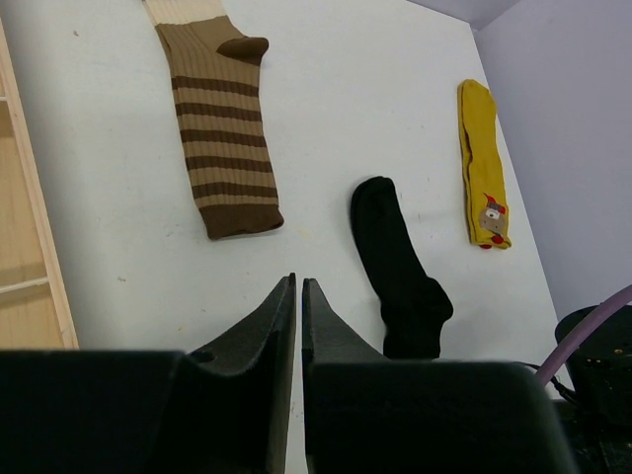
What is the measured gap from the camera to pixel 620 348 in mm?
227

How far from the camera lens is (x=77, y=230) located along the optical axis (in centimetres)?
26.8

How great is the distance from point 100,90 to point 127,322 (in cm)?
17.9

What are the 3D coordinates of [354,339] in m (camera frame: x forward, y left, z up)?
(0.087, -0.009, -0.022)

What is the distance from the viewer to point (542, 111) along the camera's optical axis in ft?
2.05

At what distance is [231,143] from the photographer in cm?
34.2

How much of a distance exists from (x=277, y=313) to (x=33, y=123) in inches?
10.55

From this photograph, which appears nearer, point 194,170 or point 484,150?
point 194,170

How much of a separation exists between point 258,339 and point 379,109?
0.44 metres

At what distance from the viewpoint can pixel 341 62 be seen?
0.46 meters

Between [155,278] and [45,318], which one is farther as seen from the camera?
[155,278]

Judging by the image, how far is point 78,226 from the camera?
269 millimetres

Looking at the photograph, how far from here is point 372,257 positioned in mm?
412

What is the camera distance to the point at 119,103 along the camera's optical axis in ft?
0.99

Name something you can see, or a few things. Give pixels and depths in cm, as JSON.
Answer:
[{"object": "brown-and-cream striped sock", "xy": [219, 138], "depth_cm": 33.8}, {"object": "yellow sock", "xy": [484, 163], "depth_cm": 55.9}, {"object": "plain black sock", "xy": [395, 262], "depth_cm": 42.3}]

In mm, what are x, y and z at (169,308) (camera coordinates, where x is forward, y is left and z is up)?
(291, 109, -52)

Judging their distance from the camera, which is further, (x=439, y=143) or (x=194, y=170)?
(x=439, y=143)

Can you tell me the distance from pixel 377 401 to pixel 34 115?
0.33 meters
